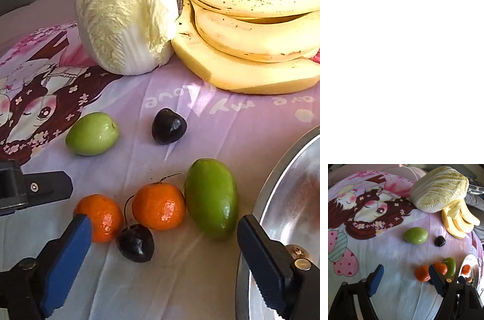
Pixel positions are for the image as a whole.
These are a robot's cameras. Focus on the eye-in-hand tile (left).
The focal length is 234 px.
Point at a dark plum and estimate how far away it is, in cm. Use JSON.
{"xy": [168, 126], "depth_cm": 19.5}
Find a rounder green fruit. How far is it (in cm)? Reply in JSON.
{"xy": [91, 133], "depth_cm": 20.1}
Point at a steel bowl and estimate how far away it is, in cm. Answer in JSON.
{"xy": [310, 177], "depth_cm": 15.1}
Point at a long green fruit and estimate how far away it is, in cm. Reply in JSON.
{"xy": [212, 198], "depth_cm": 14.2}
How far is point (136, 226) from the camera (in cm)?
15.6
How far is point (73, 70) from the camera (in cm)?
31.3
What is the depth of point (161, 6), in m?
0.168
